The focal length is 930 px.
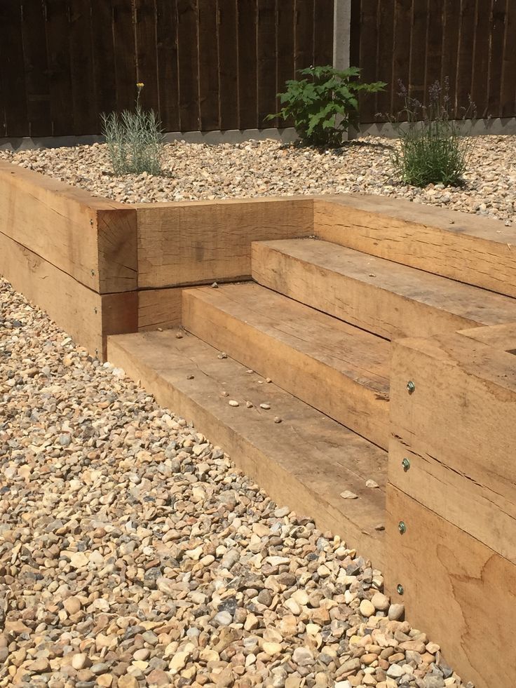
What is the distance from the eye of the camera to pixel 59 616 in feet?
8.79

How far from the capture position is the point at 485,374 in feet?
7.08

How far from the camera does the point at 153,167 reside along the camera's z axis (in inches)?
241

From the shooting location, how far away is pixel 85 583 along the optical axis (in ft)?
9.31

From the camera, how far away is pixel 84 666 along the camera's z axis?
2.46m

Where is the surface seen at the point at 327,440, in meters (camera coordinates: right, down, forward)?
(0.26, 0.35, 3.44)

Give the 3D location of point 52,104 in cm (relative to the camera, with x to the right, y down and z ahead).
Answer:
(-165, -193, 749)

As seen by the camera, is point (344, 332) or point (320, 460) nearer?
point (320, 460)

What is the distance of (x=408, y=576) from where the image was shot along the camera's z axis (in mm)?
2525

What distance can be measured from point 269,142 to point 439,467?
5892mm

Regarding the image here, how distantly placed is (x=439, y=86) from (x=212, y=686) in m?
6.93

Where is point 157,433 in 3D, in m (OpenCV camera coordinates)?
(-0.42, 0.37, 3.85)

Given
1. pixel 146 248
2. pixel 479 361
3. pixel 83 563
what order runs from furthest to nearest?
pixel 146 248, pixel 83 563, pixel 479 361

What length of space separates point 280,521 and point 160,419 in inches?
41.8

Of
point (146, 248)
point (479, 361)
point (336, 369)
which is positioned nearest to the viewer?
point (479, 361)

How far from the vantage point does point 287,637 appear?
2.53 m

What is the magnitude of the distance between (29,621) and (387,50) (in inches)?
265

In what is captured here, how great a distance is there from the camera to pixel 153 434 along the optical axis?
384 cm

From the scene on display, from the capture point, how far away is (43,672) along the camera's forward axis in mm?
2445

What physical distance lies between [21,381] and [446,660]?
283cm

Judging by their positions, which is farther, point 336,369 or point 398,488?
point 336,369

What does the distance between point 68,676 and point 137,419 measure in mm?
1684
